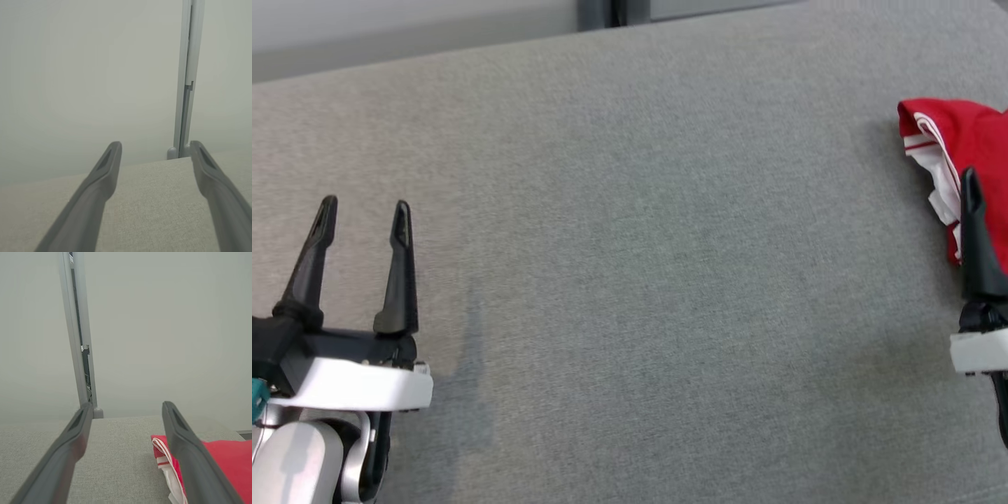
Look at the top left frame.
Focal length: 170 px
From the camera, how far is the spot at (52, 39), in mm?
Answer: 505 mm
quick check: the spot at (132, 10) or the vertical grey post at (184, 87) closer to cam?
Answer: the spot at (132, 10)
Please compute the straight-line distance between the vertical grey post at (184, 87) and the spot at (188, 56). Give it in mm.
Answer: 109 mm
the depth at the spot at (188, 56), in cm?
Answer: 58.6 cm
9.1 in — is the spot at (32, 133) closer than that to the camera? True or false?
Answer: false
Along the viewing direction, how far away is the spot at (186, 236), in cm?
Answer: 19.8 cm
